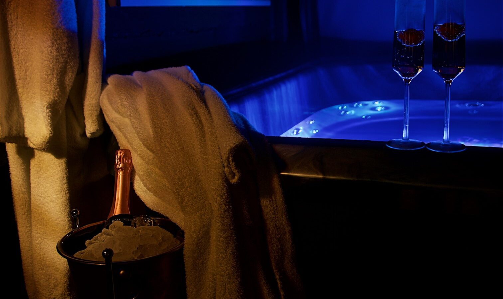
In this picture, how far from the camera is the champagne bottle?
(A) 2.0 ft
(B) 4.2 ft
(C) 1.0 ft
(B)
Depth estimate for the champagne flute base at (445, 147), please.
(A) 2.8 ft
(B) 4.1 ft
(B)
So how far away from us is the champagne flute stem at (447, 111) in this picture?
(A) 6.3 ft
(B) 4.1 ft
(B)
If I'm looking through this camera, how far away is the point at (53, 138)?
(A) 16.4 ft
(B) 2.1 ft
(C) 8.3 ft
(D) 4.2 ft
(D)
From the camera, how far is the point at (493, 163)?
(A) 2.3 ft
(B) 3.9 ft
(B)
